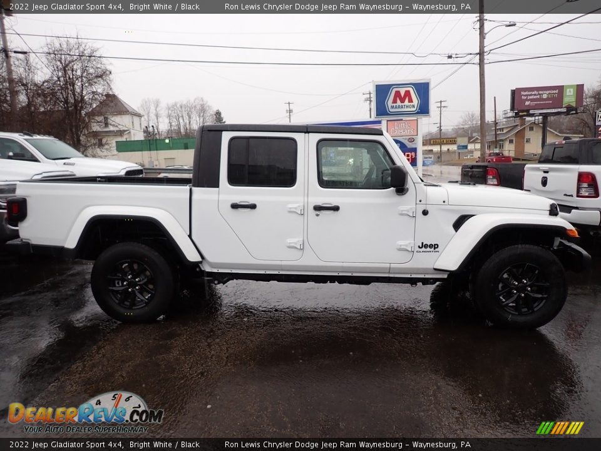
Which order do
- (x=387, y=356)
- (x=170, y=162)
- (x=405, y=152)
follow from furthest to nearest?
(x=170, y=162) → (x=405, y=152) → (x=387, y=356)

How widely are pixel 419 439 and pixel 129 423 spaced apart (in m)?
1.89

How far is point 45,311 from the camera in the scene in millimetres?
4328

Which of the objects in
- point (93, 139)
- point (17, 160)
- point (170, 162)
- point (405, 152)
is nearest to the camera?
point (17, 160)

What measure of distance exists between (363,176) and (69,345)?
3.19 meters

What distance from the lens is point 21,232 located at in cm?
382

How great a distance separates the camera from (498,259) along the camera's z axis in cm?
357

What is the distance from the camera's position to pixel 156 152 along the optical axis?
47.1m

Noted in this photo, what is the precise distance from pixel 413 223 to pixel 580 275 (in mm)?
3557

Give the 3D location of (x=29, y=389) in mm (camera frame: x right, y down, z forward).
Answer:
(-2041, 1239, 2854)

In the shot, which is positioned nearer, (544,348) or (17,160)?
(544,348)

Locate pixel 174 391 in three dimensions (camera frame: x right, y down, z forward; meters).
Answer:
(-0.94, 1.24, 2.84)

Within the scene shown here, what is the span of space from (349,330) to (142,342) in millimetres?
1990

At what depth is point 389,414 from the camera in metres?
2.58

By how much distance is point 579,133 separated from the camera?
61.4 meters

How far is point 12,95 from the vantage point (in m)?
16.0

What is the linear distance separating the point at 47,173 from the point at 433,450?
25.8 feet

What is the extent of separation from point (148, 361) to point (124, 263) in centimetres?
110

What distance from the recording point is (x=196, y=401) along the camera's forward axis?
273 centimetres

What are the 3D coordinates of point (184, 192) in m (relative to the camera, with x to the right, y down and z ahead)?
(-1.12, -0.32, 3.69)

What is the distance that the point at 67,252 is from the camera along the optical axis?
3.74 metres

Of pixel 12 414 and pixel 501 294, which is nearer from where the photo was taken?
pixel 12 414

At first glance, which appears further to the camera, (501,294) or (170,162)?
(170,162)
